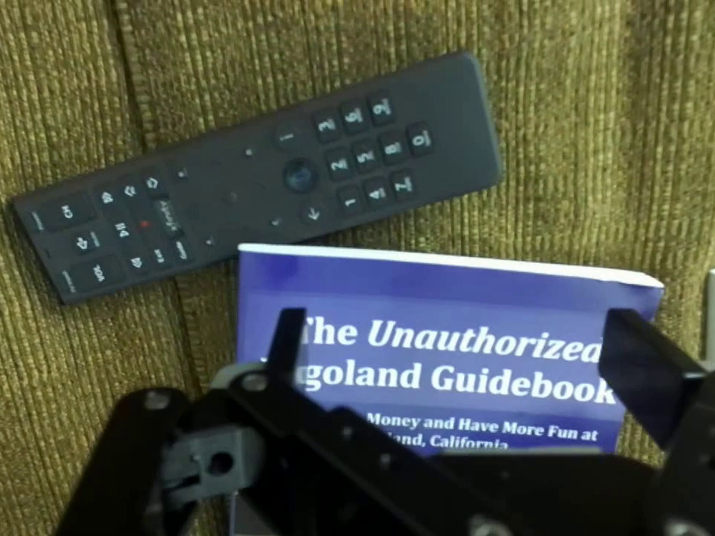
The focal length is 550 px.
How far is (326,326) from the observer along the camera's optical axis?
0.20 m

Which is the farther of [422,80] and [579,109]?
[579,109]

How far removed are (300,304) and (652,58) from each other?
0.486 ft

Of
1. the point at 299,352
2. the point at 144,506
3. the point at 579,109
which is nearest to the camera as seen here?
the point at 144,506

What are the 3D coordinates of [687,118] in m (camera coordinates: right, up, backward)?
(0.114, 0.052, -0.192)

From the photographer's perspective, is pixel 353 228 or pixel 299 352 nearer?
pixel 299 352

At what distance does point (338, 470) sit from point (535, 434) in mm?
162

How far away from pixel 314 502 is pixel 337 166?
0.12 m

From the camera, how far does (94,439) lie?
23.3 cm

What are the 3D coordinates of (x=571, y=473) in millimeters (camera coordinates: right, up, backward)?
(35, -34, -91)

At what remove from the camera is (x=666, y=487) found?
7.7 cm

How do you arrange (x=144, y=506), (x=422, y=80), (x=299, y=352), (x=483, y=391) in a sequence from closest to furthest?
(x=144, y=506) < (x=299, y=352) < (x=422, y=80) < (x=483, y=391)

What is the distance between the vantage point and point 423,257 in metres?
0.20

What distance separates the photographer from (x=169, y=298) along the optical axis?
22.7 cm

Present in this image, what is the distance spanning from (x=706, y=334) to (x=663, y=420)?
10.9 cm

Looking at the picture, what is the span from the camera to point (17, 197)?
0.656 feet

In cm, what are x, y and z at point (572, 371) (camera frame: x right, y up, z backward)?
(8.4, -4.0, -21.5)

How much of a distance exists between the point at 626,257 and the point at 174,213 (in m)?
0.17

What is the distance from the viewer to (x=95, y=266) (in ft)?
0.67

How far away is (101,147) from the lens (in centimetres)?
21.2

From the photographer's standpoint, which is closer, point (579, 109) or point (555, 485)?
point (555, 485)

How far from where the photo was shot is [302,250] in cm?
19.4

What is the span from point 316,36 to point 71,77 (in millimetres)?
93
